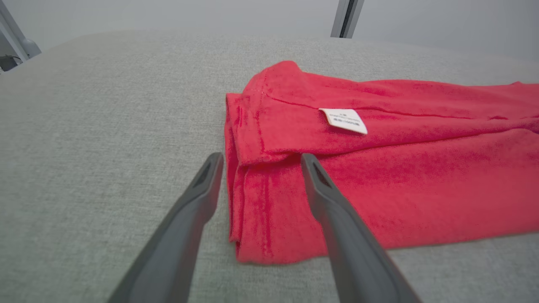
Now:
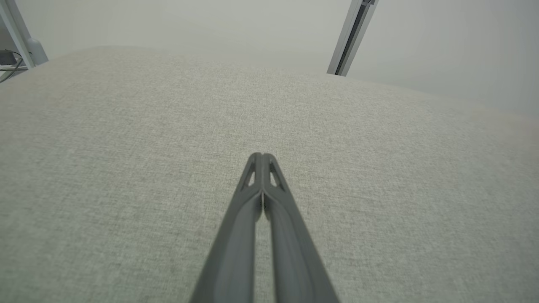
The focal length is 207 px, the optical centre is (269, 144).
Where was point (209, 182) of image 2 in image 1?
[199, 153]
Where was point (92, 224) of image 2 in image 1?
[78, 203]
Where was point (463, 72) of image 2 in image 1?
[478, 24]
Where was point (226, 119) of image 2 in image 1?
[217, 88]
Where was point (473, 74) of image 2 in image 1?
[489, 26]
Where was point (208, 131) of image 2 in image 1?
[197, 102]
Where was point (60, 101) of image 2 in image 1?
[46, 88]
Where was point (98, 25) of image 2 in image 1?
[88, 16]
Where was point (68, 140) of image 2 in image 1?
[54, 124]
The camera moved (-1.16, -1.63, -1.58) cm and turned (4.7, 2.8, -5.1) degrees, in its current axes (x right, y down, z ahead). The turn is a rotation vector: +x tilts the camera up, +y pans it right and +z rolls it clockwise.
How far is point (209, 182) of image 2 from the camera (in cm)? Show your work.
In image 1: (199, 153)
Lens distortion: small
Without the rotation = (199, 153) rotated by (-4.7, -2.8, 5.1) degrees = (186, 164)
Disparity in x = 186 − 209 = -23 px
Pixels from centre = 186 − 269 = -83 px
Depth = (focal length × move right − pixels from centre × move ahead) ÷ disparity = (207 × (-1.16) − (-83) × (-1.58)) ÷ (-23) = (-240.12 − 131.14) ÷ (-23) = -371.26 ÷ (-23) = 16.1 cm
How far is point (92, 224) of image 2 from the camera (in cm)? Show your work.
In image 1: (78, 203)
Lens distortion: too large to triangulate
Depth ≈ 12.8 cm
